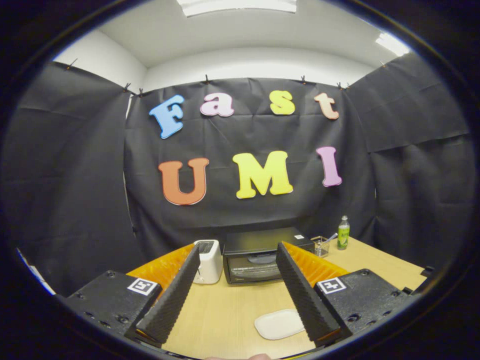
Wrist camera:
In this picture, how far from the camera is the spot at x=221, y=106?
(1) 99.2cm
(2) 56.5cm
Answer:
1
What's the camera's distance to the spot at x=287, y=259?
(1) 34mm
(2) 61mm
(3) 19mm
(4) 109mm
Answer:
4
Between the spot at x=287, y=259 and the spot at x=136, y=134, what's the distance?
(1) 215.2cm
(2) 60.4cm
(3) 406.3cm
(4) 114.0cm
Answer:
4
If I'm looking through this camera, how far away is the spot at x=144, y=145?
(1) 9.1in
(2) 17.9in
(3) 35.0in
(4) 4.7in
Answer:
3
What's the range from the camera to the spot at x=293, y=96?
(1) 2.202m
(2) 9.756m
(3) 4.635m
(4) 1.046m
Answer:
4
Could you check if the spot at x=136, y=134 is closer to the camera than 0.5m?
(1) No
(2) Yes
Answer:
1
